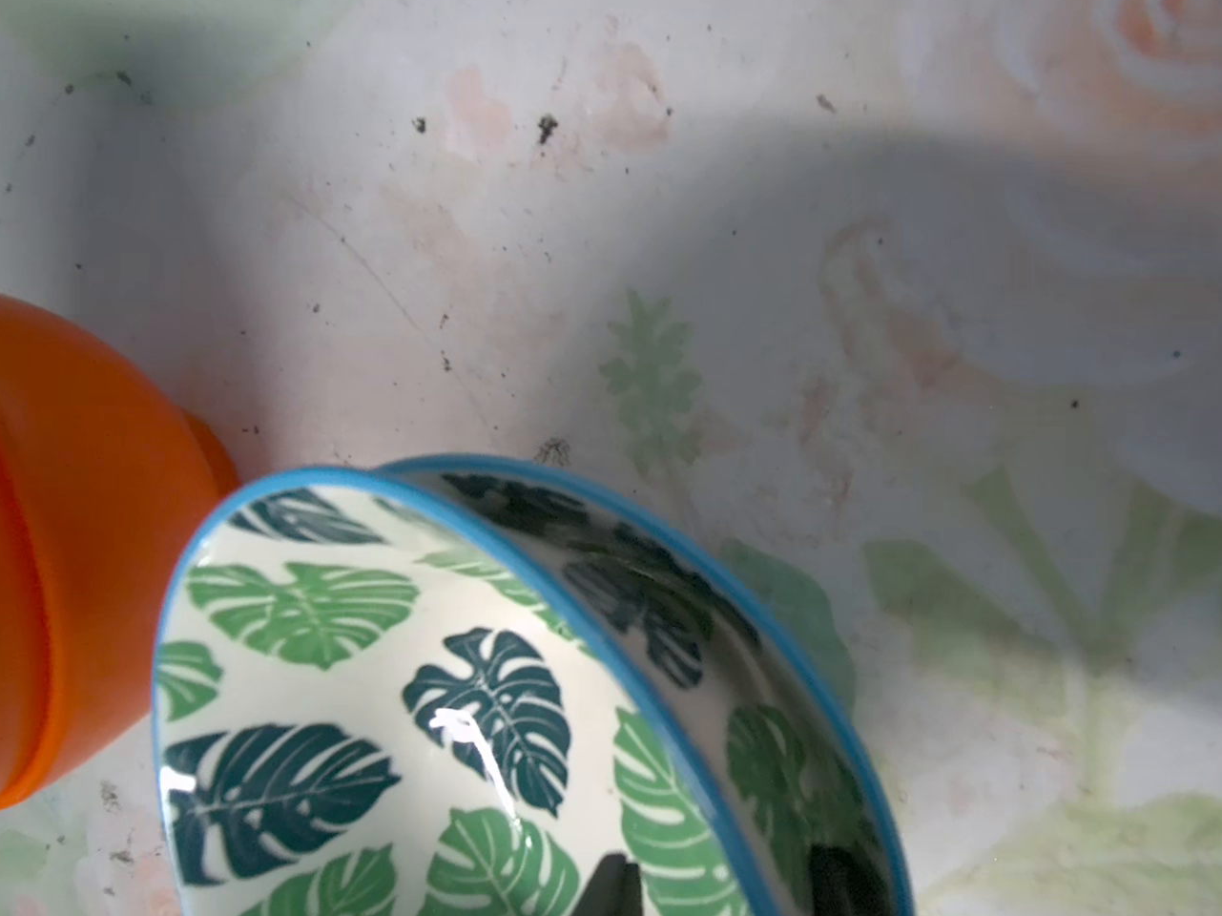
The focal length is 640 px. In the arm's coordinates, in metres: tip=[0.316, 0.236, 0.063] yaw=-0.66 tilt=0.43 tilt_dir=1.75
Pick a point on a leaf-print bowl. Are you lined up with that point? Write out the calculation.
Leaf-print bowl: at (473, 686)
Spot straight below the gripper: (785, 715)
Gap right in the image ~ -0.063 m
Gap up in the image ~ 0.007 m
Image right, in the arm's axes = (cos(yaw), sin(yaw)) = (cos(-0.66), sin(-0.66)) = (0.790, -0.613)
Image up, in the arm's axes = (-sin(yaw), cos(yaw)) = (0.613, 0.790)
Move = gap right * image right + gap up * image up = -0.063 * (0.790, -0.613) + 0.007 * (0.613, 0.790) = (-0.045, 0.044) m
Target = tip + move = (0.316, 0.236) + (-0.045, 0.044) = (0.271, 0.280) m
Length of the move = sqrt((-0.045)**2 + 0.044**2) = 0.063 m
Lined up (within 0.02 m)? 0.063 >= 0.02, so no
